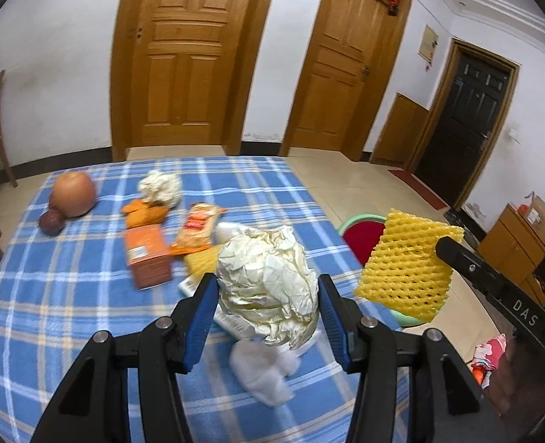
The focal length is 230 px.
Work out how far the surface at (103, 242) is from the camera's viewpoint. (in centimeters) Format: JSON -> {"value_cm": 23.6}
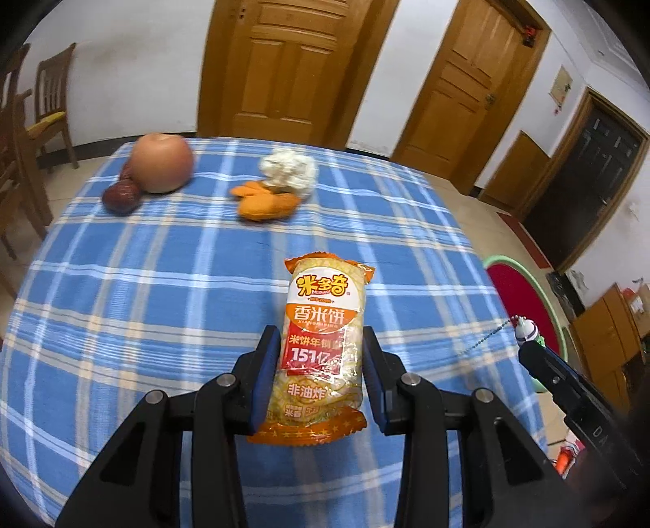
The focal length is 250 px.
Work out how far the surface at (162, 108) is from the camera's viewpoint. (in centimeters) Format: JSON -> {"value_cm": 103.0}
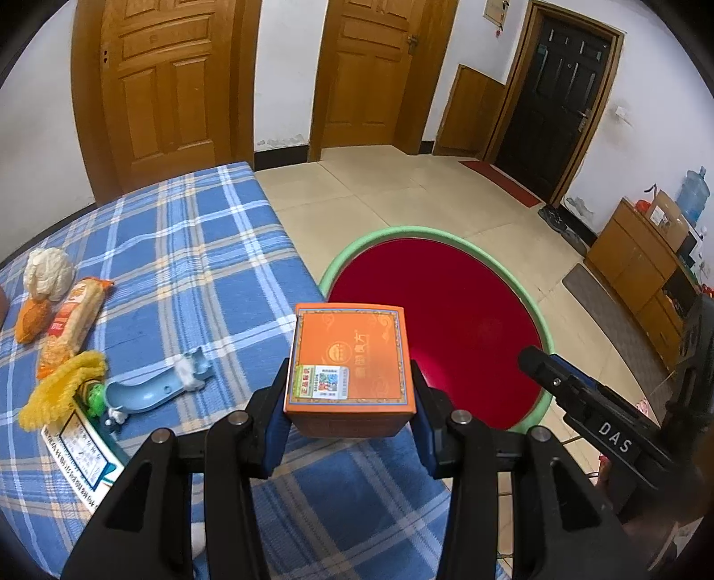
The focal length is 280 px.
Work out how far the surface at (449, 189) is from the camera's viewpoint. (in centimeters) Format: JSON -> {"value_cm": 166.4}
